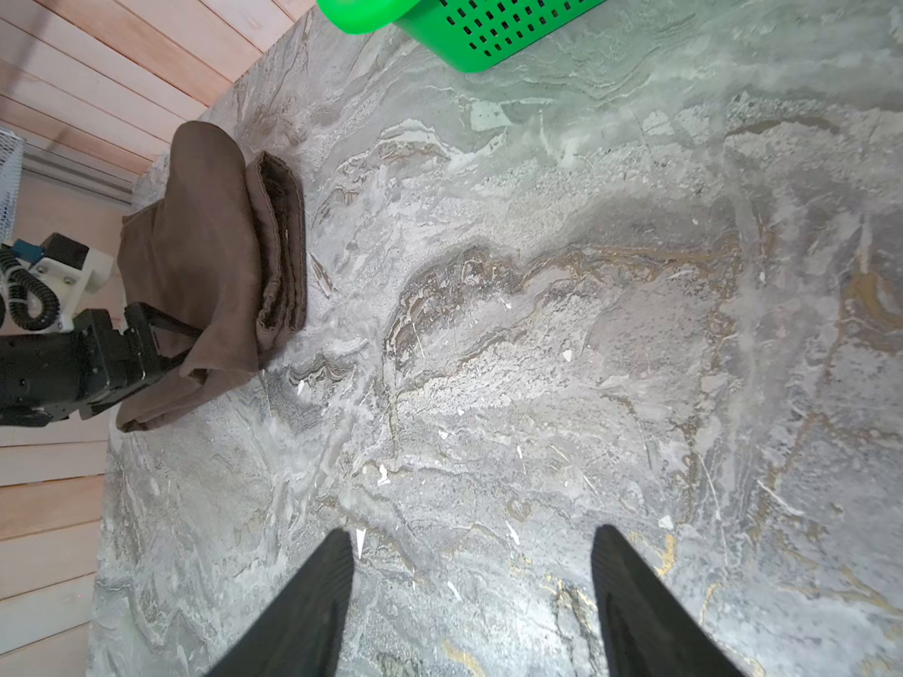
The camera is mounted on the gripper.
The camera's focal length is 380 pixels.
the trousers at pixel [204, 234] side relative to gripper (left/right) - Left.
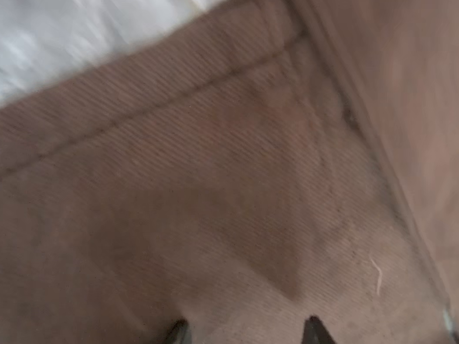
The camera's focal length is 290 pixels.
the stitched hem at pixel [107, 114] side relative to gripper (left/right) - Left.
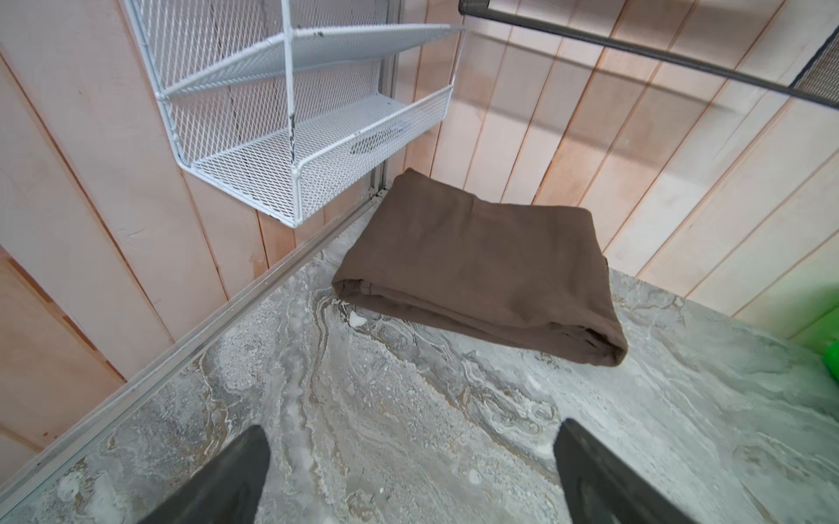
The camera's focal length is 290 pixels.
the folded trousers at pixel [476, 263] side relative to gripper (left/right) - Right.
